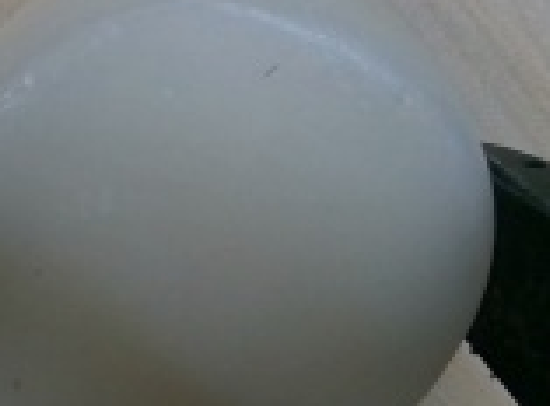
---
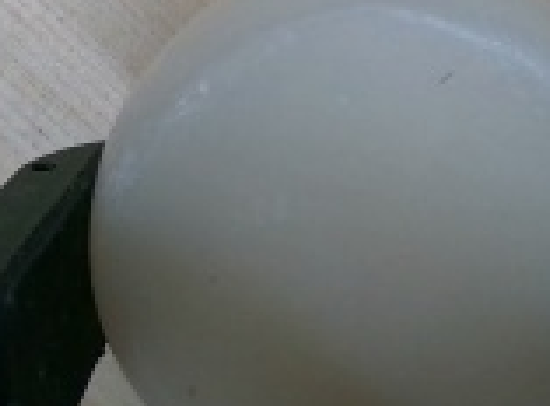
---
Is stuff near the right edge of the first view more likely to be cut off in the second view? Yes.
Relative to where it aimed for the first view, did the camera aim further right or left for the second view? Left.
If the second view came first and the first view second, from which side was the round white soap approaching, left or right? Right.
